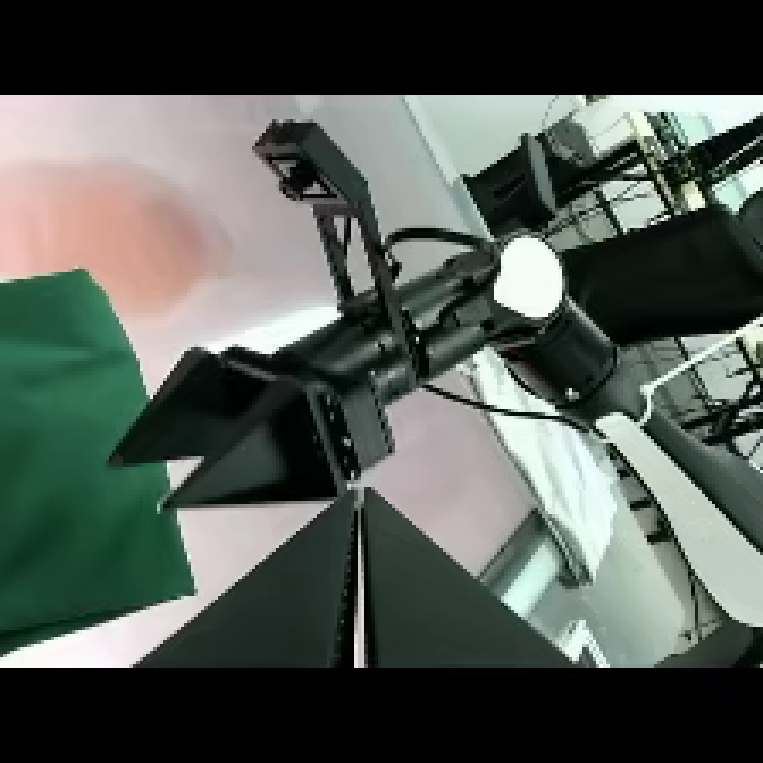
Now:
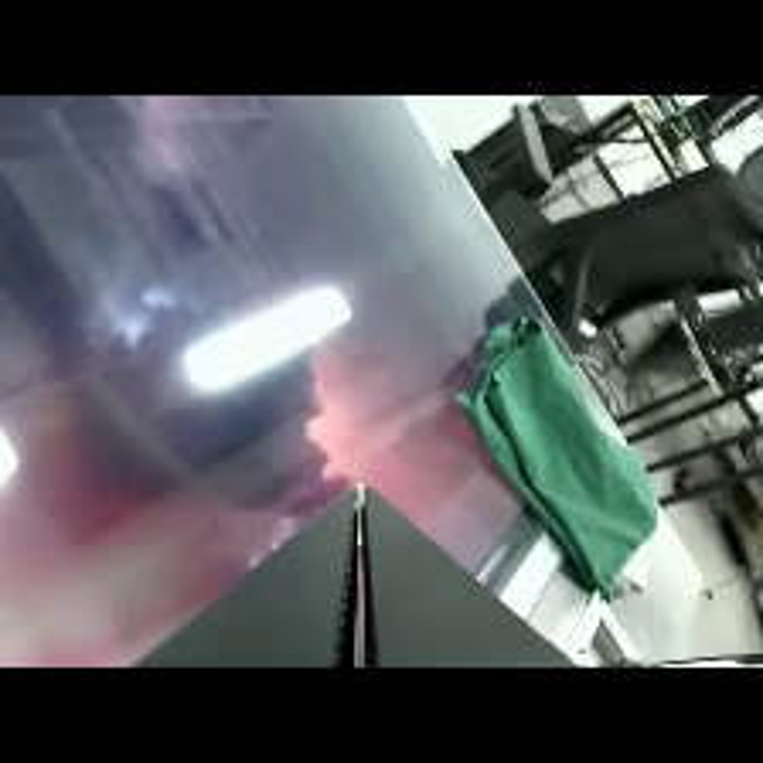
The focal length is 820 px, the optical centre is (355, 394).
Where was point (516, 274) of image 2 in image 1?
hidden
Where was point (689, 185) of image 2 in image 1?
[689, 223]
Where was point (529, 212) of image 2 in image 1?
hidden
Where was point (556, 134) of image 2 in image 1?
[562, 166]
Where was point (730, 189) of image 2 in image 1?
[730, 230]
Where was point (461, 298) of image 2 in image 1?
hidden
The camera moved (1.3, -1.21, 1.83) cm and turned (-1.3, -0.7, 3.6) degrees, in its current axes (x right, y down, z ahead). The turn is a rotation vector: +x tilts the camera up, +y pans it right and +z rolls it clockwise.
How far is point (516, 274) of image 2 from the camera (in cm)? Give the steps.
In image 1: hidden, so can't triangulate
Estimated depth ≈ 121.2 cm
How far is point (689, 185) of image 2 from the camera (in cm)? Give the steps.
In image 1: (689, 223)
Lens distortion: small
Without the rotation = (689, 223) rotated by (1.3, 0.7, -3.6) degrees = (690, 181)
Disparity in y = 181 - 185 = -4 px, too small to triangulate
Estimated depth ≈ 155.4 cm
